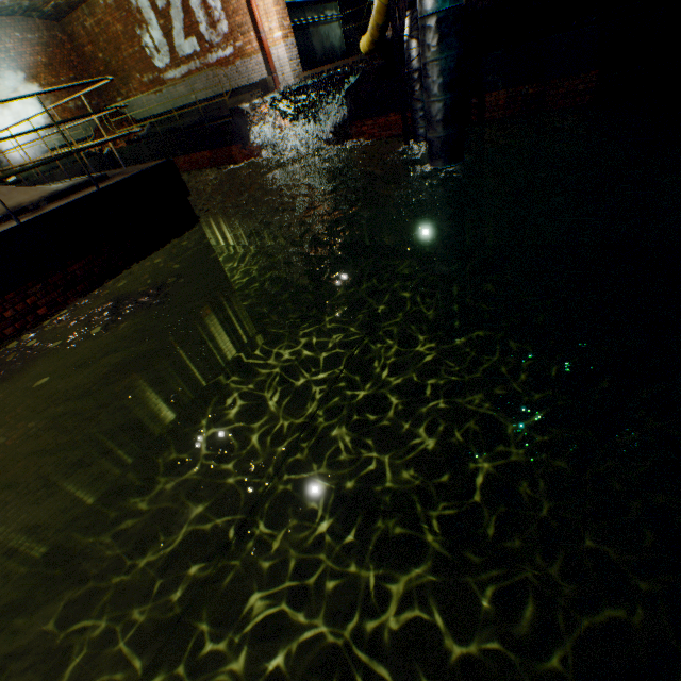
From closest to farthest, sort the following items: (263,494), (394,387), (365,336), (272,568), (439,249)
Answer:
(272,568) → (263,494) → (439,249) → (394,387) → (365,336)

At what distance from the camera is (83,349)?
18.6 ft

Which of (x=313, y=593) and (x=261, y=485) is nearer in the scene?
(x=313, y=593)

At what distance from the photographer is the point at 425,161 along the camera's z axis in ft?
25.7

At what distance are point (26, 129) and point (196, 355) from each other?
46.5 ft

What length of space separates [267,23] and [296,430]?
39.5 ft

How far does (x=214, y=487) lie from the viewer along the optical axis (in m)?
6.60

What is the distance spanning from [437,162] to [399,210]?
13.8ft

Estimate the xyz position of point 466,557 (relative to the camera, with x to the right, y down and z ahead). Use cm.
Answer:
(183, 314, 495)

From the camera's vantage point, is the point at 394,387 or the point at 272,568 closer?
the point at 272,568

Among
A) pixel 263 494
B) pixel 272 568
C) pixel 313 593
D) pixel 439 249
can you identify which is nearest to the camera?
pixel 313 593

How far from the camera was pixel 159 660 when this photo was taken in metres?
4.91

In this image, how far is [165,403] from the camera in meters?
7.07

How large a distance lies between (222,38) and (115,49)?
18.7ft

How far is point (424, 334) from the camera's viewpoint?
29.0ft

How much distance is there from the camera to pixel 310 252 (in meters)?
12.5

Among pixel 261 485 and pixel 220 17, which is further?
pixel 220 17

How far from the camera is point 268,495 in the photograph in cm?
644

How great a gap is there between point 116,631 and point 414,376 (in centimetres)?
688

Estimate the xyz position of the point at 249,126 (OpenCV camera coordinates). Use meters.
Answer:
(-2.78, -6.55, 10.40)

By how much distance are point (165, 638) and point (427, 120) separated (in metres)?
8.97

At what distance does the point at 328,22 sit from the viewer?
13.3 meters

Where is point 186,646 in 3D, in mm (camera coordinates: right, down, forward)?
(-2238, 4454, 4957)
